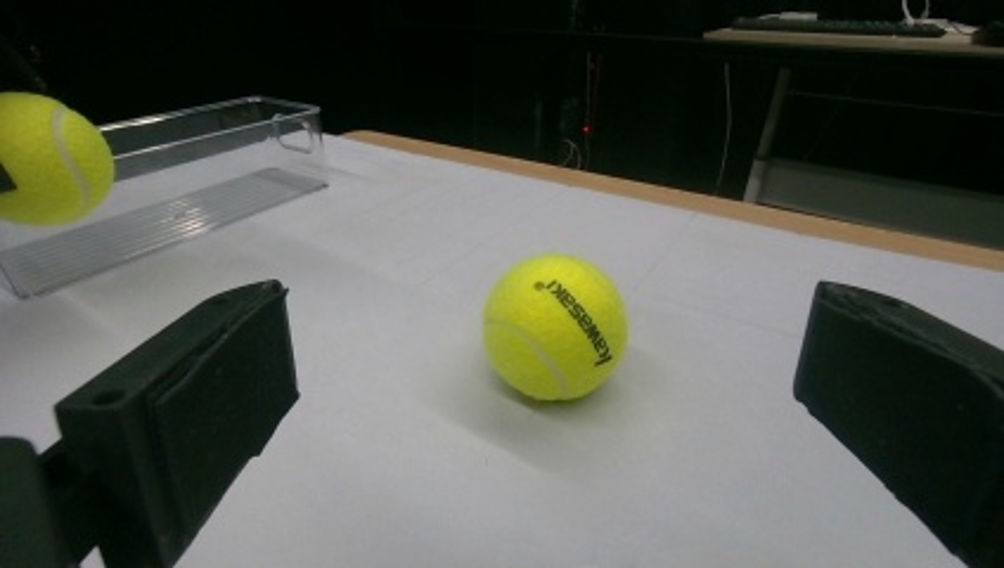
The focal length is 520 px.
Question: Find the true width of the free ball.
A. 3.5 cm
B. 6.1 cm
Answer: B

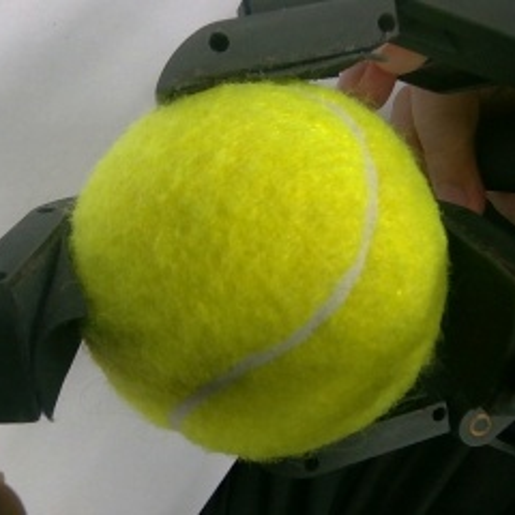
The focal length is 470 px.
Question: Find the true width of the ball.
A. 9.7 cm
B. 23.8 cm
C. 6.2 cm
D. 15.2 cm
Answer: C

